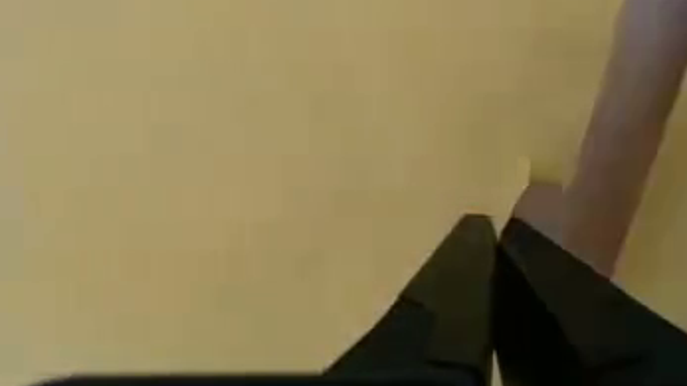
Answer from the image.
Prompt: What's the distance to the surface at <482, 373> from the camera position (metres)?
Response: 0.061 m

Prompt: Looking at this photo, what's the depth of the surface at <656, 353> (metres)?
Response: 0.060 m

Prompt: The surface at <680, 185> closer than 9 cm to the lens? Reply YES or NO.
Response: NO

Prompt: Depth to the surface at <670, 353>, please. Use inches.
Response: 2.4 in

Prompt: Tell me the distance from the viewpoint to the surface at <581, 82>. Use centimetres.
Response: 12.6 cm

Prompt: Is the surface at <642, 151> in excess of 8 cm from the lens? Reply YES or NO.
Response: YES

